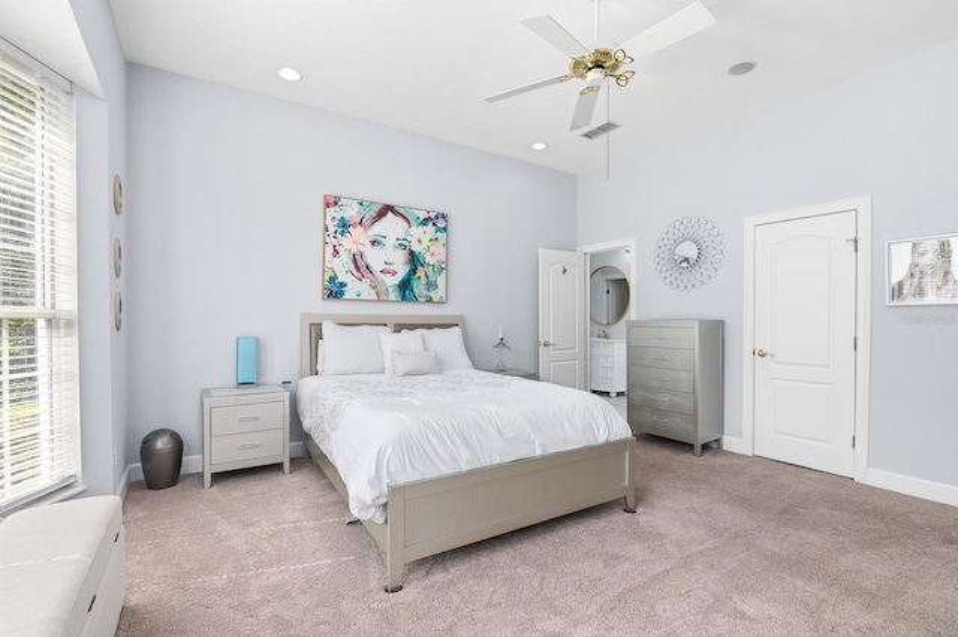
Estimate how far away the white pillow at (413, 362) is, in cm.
372.1
